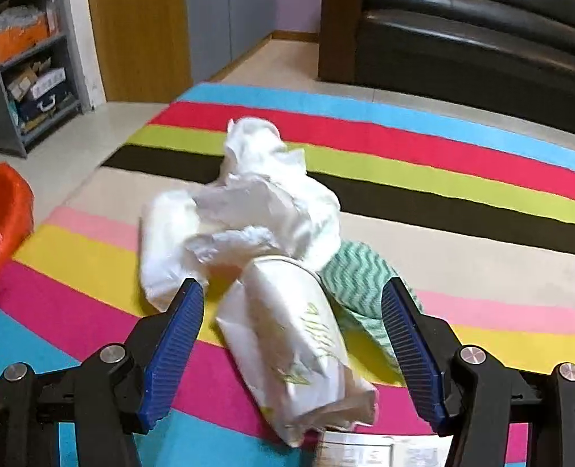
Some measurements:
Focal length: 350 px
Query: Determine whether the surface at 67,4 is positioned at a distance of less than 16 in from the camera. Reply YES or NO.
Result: NO.
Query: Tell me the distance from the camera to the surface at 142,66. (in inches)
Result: About 50.3 in.
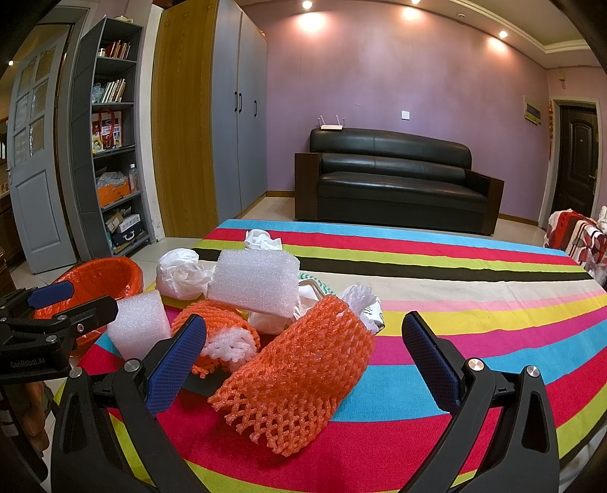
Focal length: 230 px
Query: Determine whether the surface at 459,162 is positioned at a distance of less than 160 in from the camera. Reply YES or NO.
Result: YES.
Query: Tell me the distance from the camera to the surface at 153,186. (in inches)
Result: About 54.1 in.
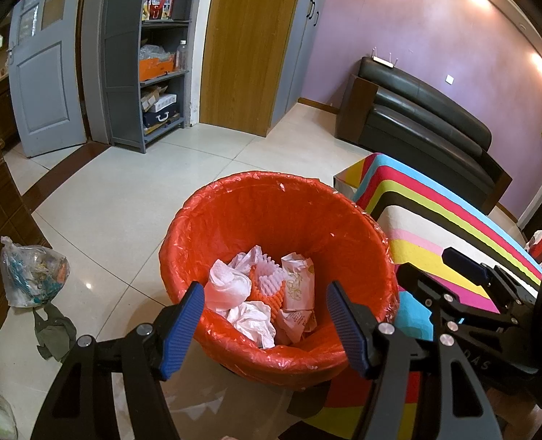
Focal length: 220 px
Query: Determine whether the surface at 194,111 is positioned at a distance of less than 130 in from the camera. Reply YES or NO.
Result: YES.
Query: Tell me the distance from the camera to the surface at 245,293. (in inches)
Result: About 12.1 in.
